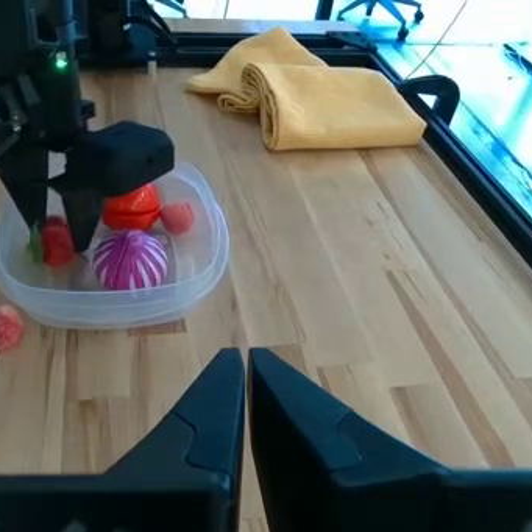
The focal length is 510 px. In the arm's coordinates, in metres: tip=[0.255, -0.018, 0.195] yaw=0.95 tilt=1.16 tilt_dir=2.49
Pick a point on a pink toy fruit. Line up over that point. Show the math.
Pink toy fruit: at (0, 329)
Going straight down, the gripper lands: below the image
Offset right in the image ≈ -0.139 m
Offset up in the image ≈ 0.163 m
Image right, in the arm's axes = (cos(yaw), sin(yaw)) = (cos(0.95), sin(0.95)) = (0.582, 0.813)
Image up, in the arm's axes = (-sin(yaw), cos(yaw)) = (-0.813, 0.582)
Move = offset right × image right + offset up × image up = -0.139 × (0.582, 0.813) + 0.163 × (-0.813, 0.582) = (-0.213, -0.018) m
Target = tip + move = (0.255, -0.018) + (-0.213, -0.018) = (0.042, -0.036) m
Distance to move = √((-0.213)² + (-0.018)²) = 0.214 m
Already lined up (within 0.02 m)? 0.214 ≥ 0.02, so no
